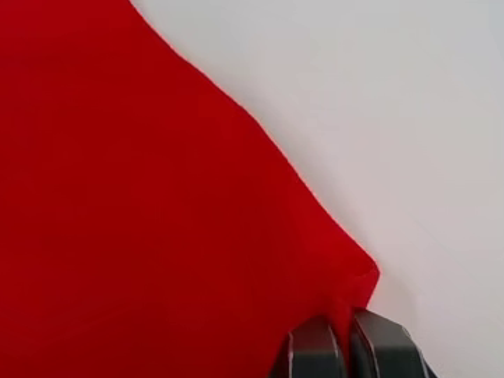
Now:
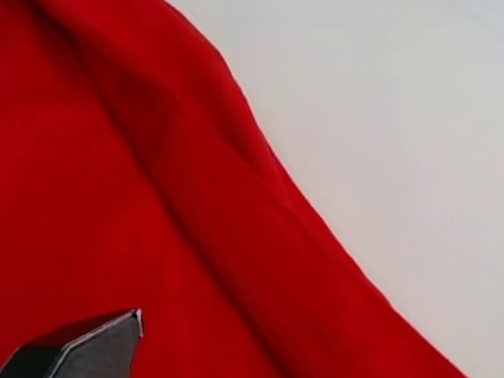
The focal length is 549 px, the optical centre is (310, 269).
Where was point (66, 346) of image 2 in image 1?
on the gripper
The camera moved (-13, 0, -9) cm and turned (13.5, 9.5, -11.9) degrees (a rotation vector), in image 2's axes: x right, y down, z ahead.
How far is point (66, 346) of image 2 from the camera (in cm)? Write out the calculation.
Match in image 1: it moves with the camera, so can't triangulate
Depth ≈ 7.4 cm
